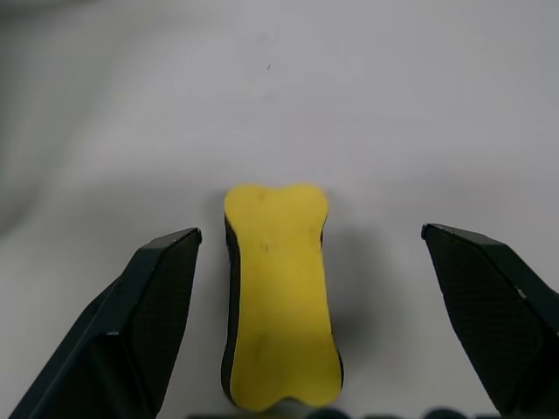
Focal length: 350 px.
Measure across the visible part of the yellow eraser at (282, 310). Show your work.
True size ≈ 6.7 cm
Edge pixels: (282, 188), (282, 399)
Size in pixels = 399 − 188 = 211 px
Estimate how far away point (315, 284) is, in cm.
10.8
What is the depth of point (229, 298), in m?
0.118
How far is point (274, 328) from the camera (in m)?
0.101
